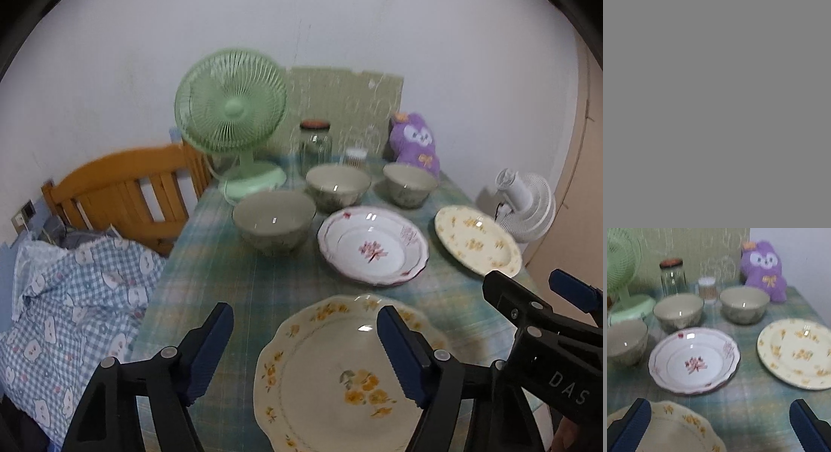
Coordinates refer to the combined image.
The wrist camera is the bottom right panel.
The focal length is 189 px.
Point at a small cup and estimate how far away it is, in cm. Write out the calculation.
Position in the image: (707, 289)
Endpoints: (705, 277), (709, 300)
Size in pixels = sqrt((709 - 705)^2 + (300 - 277)^2) = 23 px
Real size ≈ 7.1 cm
Depth = focal length * real size / size in pixels = 189 * 7.1 / 23 = 58.3 cm
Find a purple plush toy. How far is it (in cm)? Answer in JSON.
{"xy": [764, 271], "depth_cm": 52.1}
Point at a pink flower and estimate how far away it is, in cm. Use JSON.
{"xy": [694, 360], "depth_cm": 38.0}
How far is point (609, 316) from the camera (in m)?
0.528
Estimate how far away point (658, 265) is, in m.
0.599
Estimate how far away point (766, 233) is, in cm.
54.7
